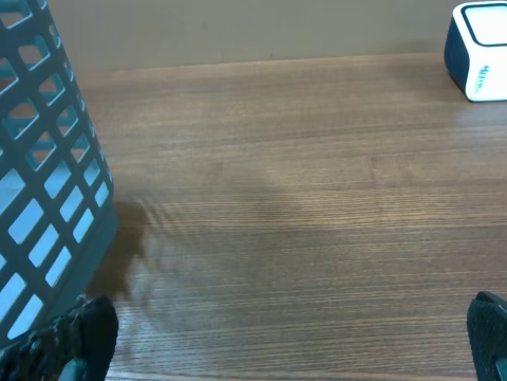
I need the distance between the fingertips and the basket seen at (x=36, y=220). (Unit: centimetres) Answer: About 19.6 centimeters.
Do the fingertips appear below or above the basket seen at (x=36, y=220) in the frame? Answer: Below.
